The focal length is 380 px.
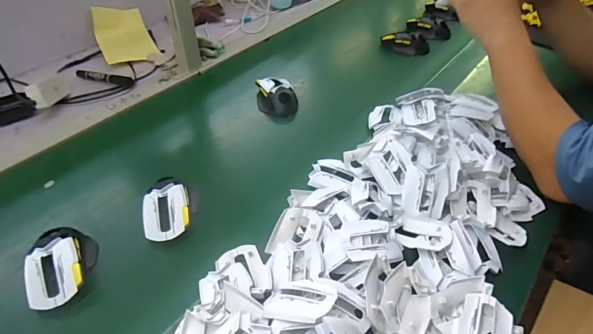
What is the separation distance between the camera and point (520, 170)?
1.914 feet

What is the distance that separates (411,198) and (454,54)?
498mm

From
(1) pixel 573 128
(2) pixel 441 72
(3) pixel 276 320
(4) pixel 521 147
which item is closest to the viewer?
(3) pixel 276 320

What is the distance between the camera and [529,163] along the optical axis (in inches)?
21.83

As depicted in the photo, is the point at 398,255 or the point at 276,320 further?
the point at 398,255

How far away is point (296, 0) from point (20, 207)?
2.747 feet

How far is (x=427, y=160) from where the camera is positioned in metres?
0.537

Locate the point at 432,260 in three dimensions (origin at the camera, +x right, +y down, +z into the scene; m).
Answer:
(0.169, 0.116, 0.466)

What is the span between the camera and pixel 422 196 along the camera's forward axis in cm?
52.7

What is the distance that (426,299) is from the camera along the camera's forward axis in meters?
0.421

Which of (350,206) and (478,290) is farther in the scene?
(350,206)

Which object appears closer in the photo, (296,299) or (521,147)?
(296,299)

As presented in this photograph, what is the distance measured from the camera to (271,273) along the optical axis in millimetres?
457

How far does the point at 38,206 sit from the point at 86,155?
0.117 metres

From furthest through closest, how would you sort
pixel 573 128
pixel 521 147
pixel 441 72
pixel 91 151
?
1. pixel 441 72
2. pixel 91 151
3. pixel 521 147
4. pixel 573 128

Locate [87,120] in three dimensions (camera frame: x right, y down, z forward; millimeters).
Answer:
(-374, -84, 674)

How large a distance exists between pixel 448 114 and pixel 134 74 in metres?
0.611

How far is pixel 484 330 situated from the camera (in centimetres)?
40.9

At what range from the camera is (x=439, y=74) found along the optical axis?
0.859 m

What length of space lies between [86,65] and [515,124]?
82.1 cm

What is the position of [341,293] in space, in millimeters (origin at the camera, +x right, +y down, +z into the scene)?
(51, 144, 430)

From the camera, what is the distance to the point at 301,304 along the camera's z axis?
0.390 meters

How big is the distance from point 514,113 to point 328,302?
1.295 ft
